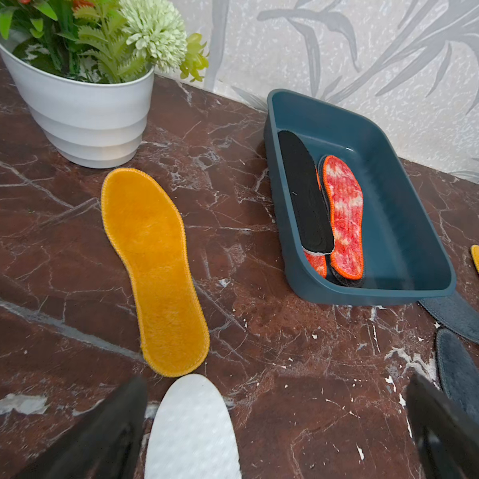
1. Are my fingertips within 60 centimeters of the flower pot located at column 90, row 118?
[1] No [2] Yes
2
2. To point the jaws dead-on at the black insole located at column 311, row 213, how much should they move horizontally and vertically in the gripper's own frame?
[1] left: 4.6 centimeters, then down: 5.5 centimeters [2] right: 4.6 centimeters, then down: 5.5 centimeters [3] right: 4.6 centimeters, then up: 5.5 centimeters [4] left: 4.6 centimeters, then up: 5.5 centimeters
2
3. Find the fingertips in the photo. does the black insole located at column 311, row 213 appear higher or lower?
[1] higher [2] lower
1
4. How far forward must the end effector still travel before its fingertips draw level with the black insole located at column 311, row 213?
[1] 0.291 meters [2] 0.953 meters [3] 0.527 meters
1
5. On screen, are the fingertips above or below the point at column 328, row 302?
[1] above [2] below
2
